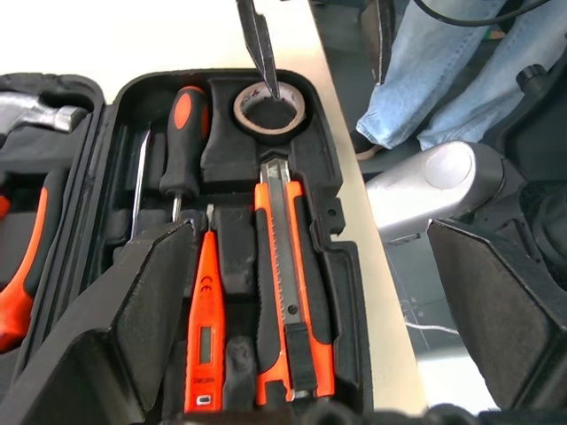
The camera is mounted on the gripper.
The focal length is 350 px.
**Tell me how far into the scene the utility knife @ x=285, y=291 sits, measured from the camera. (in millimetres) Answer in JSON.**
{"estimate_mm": 179}

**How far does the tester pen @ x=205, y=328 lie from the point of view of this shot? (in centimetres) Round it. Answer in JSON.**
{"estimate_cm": 17}

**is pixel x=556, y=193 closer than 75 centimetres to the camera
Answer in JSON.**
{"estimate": true}

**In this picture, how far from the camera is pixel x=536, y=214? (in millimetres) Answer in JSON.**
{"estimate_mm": 308}

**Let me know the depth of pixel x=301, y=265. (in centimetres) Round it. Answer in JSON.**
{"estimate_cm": 19}

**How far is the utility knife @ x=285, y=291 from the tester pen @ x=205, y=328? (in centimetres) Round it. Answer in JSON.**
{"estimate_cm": 4}

